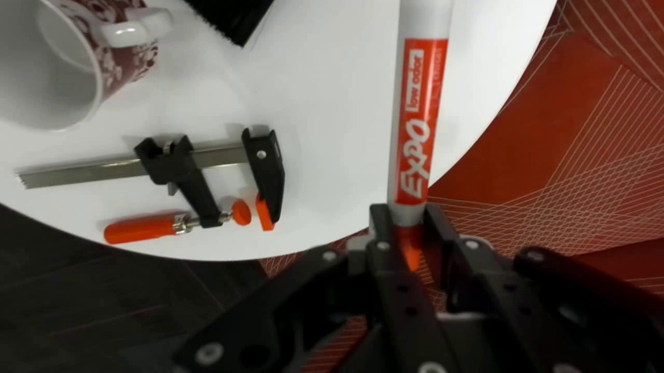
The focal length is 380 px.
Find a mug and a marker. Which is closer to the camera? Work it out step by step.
Mug: pixel (100, 61), depth ≈ 21.8 cm
Marker: pixel (409, 148), depth ≈ 14.5 cm
Compare the depths: 14.5 < 21.8
Answer: marker
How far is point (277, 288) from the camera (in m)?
0.105
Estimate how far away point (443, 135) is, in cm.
35.2
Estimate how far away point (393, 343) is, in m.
0.077
